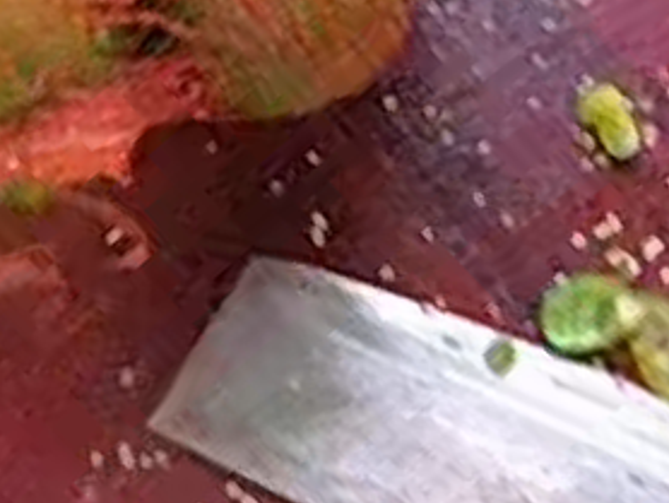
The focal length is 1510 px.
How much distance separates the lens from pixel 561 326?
529 mm

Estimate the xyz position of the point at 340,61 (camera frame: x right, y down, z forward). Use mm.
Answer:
(2, -58, 472)

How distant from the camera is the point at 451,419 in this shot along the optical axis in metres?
0.51

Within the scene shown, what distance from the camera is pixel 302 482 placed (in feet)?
1.61

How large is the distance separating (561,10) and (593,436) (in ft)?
0.57

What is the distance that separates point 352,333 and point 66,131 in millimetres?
134

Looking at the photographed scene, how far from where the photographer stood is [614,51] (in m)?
0.58

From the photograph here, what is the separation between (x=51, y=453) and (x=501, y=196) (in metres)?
0.19

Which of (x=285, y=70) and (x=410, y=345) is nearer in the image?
(x=285, y=70)

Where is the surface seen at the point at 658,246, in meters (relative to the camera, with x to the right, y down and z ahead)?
(0.113, -0.001, 0.547)

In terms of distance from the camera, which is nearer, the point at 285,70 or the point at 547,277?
the point at 285,70

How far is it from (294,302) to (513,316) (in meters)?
0.08

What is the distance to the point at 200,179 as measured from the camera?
548 millimetres

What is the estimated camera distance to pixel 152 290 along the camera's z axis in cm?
52.2

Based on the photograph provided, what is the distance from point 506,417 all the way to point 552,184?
0.09 m

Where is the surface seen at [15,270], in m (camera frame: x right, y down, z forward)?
(-0.110, 0.006, 0.515)

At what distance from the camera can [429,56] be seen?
0.58m

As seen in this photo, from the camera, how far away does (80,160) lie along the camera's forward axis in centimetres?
44.9

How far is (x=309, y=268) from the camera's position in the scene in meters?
0.53

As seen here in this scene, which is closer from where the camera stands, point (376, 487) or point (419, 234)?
point (376, 487)

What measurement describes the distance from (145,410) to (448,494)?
10.4 centimetres
